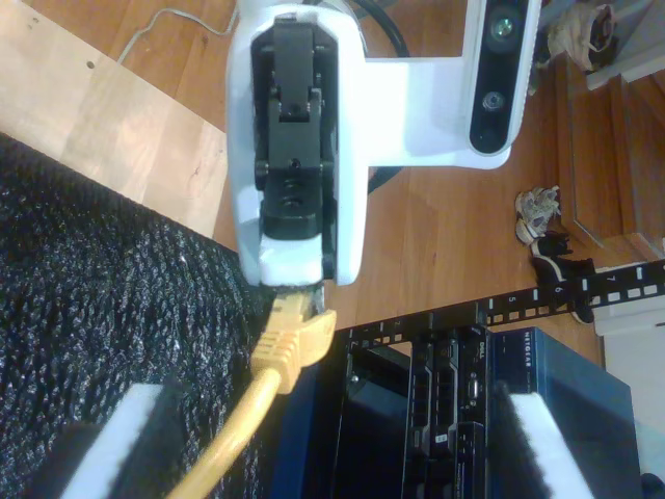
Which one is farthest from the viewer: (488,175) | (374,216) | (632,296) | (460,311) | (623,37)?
(623,37)

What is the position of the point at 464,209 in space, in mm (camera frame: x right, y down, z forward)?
(489, -148, 2479)

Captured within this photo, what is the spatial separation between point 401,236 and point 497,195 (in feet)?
2.483

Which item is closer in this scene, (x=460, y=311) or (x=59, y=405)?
(x=59, y=405)

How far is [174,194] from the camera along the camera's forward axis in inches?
26.51

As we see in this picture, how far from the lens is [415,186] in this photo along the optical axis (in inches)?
89.13

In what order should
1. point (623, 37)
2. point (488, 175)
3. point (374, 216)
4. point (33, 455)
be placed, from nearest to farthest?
point (33, 455), point (374, 216), point (488, 175), point (623, 37)

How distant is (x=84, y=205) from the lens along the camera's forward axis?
1.614ft

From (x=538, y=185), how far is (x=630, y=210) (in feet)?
1.350

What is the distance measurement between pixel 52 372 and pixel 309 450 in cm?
30.5

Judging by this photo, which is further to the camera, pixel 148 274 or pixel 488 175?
pixel 488 175

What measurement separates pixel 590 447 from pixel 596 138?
2871mm

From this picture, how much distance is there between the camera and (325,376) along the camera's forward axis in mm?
698

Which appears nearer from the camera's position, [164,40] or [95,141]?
[95,141]

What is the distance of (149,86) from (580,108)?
2892 mm

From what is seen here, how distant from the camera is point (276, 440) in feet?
1.948

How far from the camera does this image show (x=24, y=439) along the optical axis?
1.416ft

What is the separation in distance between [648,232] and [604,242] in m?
0.230

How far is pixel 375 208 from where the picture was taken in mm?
2062

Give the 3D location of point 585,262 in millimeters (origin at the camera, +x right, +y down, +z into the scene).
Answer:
(1137, 70, 2951)

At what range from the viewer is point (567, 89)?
316.7cm

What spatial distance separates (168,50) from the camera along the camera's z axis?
5.509 feet

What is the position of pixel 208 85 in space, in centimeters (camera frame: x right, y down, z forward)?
(-36.3, -44.5, 175.3)
